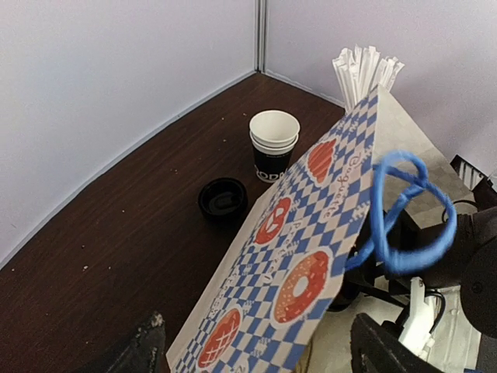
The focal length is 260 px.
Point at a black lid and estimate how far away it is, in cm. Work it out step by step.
Pixel: (223, 197)
Opposite edges: (198, 199), (247, 199)
Span in the image = 247 - 198 = 49 px
Physical span ≈ 9.0 cm
Depth = focal length × physical span / span in the image = 260 × 9.0 / 49 = 47.8 cm
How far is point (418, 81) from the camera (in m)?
0.549
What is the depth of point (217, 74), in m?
0.724
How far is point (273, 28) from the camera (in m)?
0.723
